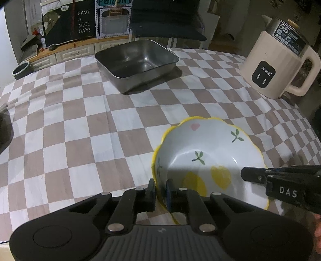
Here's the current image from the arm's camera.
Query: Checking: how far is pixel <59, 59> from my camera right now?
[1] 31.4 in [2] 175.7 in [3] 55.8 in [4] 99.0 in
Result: 3
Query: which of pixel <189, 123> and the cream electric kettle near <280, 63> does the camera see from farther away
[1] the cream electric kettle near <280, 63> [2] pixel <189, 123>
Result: 1
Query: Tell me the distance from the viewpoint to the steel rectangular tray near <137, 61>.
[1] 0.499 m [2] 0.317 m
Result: 2
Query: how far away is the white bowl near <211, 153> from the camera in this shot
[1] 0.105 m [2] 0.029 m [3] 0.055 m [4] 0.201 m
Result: 4
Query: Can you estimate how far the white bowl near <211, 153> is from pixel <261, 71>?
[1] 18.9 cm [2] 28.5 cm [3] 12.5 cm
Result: 2
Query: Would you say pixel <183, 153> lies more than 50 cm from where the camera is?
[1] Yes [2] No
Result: 2
